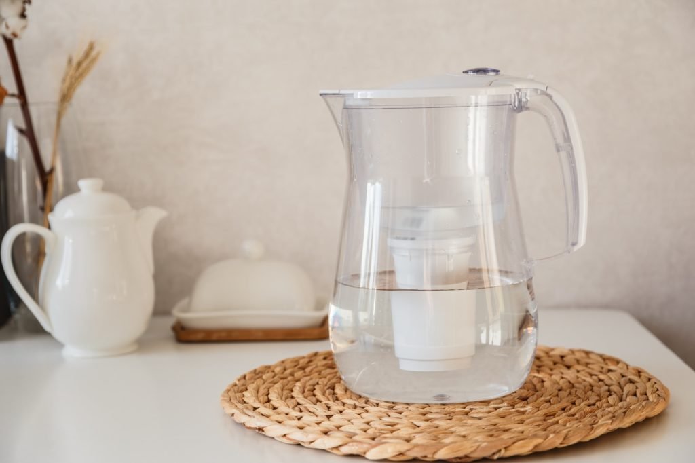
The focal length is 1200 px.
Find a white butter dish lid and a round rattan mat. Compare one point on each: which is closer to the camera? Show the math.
White butter dish lid: at (254, 284), depth ≈ 129.7 cm
Round rattan mat: at (446, 430), depth ≈ 92.3 cm
Compare the depths: 92.3 < 129.7
Answer: round rattan mat
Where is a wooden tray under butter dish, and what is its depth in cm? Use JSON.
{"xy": [250, 335], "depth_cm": 127.7}
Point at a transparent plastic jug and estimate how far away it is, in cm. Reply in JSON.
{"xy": [440, 235], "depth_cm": 97.8}
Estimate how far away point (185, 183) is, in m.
1.416
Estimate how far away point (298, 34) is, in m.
1.383
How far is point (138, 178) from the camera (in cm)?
141.8
